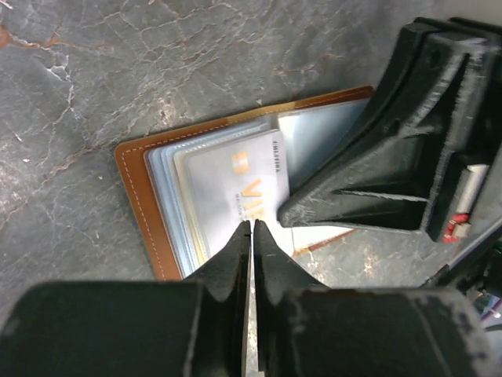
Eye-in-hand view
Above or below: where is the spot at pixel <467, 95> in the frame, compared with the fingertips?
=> Above.
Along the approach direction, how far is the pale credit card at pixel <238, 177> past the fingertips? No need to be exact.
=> About 1 in.
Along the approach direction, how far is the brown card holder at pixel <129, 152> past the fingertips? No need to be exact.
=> About 1 in.
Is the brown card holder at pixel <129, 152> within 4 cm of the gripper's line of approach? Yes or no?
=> No.
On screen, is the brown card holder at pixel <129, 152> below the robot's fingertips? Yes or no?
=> No.
